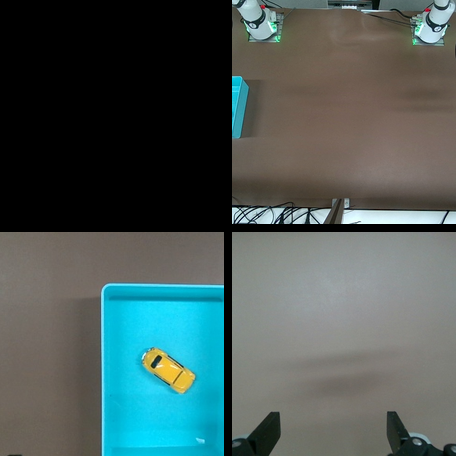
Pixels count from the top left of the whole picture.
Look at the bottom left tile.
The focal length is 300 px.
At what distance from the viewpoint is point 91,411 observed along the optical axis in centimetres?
59.1

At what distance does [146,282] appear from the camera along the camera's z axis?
576 millimetres

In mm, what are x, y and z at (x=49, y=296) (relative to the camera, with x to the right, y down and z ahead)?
(-115, -88, 578)

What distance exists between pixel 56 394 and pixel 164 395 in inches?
8.18

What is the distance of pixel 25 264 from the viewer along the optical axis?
1.885 feet

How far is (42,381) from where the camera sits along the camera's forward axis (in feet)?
1.926

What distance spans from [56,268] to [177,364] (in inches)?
11.23

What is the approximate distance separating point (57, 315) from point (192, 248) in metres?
0.286

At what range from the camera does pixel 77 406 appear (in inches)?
23.23

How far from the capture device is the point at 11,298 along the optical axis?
1.897 ft

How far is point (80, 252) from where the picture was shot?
57.3 centimetres

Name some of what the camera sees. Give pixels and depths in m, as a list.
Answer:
- bin (174, 288): 0.485 m
- car (168, 371): 0.537 m

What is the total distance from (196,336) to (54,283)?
0.941 ft

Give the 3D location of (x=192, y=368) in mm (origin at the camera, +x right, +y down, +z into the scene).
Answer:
(157, 48, 582)

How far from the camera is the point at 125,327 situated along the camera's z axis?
580 millimetres
